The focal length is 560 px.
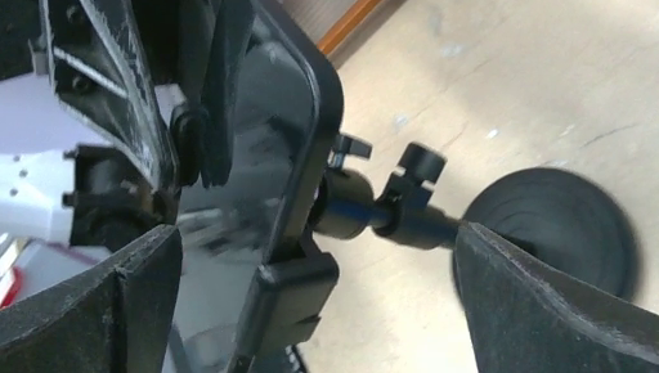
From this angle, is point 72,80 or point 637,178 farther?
point 637,178

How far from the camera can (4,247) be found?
93.6 centimetres

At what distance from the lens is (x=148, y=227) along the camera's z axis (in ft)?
1.548

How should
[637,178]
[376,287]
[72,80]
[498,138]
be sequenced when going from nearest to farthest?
[72,80] < [637,178] < [498,138] < [376,287]

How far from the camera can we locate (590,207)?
0.328 metres

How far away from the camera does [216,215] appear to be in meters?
0.184

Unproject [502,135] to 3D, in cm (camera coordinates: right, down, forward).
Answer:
(12.1, -3.6, 39.2)

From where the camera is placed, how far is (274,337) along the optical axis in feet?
0.542

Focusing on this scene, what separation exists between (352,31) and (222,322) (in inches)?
15.60

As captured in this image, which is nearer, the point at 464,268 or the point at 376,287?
the point at 464,268

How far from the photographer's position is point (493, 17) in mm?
428

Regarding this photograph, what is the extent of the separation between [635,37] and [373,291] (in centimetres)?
24.6

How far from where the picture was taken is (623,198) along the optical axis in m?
0.328

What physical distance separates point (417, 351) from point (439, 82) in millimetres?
205

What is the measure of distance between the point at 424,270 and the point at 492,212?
0.068 meters

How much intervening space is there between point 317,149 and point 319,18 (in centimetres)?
45.6

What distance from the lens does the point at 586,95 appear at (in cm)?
36.2

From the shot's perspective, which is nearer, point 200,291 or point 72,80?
point 200,291

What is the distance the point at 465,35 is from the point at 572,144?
0.133m

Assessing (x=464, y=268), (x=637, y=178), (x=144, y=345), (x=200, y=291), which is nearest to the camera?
(x=144, y=345)

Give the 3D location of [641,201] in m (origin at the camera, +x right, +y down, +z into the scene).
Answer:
(0.179, 0.008, 0.321)

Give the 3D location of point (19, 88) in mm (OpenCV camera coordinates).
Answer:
(-385, -122, 685)

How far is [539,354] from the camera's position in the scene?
0.094 metres
